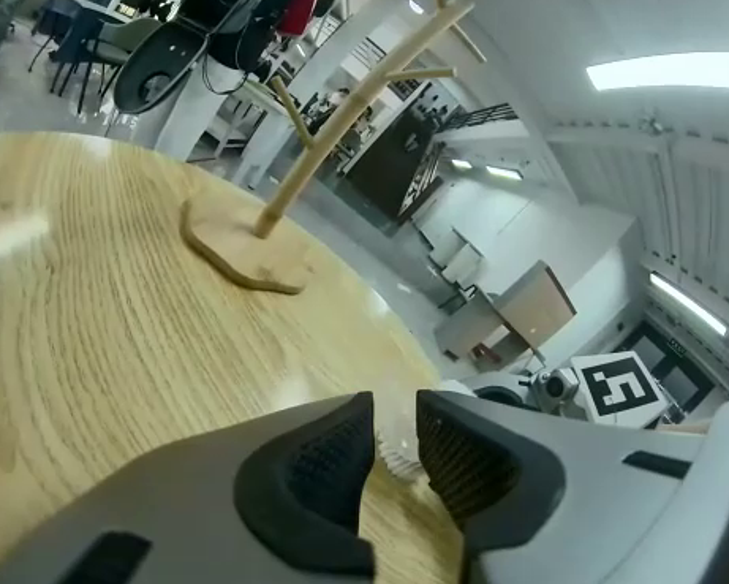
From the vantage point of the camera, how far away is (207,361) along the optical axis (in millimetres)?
137

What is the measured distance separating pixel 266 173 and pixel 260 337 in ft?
9.793

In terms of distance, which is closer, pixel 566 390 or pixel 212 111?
pixel 566 390

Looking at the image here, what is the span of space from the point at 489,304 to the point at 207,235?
237.5 cm

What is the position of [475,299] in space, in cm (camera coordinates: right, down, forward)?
(115.6, 9.2, 234.1)

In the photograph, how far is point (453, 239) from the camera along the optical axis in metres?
4.271

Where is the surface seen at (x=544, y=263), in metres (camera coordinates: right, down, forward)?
(1.620, -0.244, 1.798)

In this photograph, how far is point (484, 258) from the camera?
3.895 m

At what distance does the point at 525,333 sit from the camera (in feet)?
7.045

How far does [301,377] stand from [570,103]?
3334 mm

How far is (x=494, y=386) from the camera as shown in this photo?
0.195 metres

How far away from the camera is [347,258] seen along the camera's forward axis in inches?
96.01

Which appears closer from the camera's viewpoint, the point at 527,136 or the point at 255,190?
the point at 255,190

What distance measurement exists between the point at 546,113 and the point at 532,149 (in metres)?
0.822

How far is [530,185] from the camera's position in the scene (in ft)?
12.122

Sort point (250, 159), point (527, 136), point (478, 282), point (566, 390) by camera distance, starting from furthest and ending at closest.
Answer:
point (478, 282) → point (527, 136) → point (250, 159) → point (566, 390)

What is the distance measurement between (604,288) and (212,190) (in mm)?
4079

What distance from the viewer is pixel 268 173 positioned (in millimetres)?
2590

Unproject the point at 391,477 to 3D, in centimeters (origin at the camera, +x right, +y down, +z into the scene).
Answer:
(1.7, 14.1, 15.6)

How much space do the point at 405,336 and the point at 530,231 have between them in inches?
160.63

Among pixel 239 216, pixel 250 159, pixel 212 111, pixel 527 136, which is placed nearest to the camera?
pixel 239 216

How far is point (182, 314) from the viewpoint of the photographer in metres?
0.144

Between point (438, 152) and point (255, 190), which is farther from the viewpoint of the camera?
point (438, 152)
